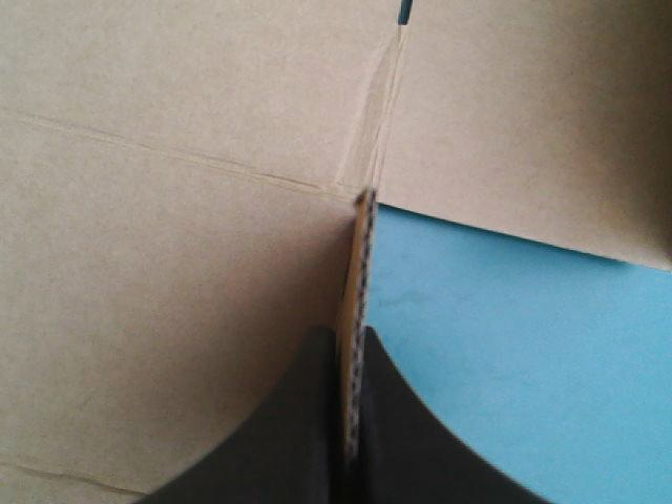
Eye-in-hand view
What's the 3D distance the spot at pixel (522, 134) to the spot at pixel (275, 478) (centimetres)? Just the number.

15.1

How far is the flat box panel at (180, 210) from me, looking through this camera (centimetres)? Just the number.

16.5

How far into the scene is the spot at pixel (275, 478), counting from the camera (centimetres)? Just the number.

6.4

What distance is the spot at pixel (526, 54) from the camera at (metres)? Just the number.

0.183

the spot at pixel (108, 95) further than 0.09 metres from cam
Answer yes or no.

yes

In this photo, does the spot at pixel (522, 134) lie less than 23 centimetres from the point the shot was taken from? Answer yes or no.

yes

